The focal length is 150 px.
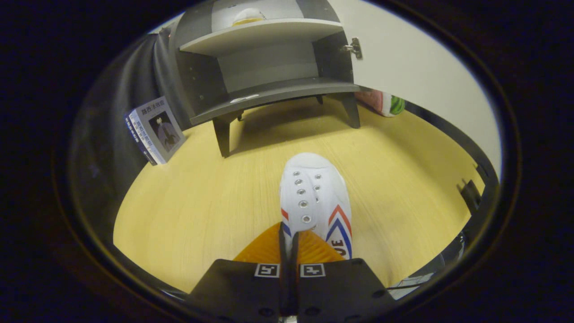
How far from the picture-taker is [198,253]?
0.054m

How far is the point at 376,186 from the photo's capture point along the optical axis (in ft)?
0.232

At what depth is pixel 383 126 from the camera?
4.57 inches

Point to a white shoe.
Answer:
(314, 197)

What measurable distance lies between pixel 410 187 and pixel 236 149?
13.5 cm

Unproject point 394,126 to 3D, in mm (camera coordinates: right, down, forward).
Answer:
(104, -46, 115)

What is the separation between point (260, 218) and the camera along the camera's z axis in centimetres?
6.9

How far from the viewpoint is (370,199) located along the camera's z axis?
0.216ft

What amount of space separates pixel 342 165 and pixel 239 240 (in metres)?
0.076

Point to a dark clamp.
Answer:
(468, 190)

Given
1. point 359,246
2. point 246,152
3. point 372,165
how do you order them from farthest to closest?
point 246,152
point 372,165
point 359,246

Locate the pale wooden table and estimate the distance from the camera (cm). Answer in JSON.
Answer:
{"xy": [202, 202], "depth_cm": 8.2}

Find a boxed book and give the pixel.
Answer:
(154,130)

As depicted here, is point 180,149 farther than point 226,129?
Yes

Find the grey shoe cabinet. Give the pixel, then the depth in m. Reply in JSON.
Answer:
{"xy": [269, 96], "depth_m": 0.083}

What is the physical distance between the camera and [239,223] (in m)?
0.068

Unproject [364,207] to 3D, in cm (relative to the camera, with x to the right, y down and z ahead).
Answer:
(3.6, 2.3, 6.3)

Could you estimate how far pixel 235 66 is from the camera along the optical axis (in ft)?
0.432

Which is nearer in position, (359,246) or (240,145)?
(359,246)

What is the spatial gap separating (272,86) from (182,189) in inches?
5.18

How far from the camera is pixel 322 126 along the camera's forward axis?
0.129 m

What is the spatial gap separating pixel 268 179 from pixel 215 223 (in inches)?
1.73
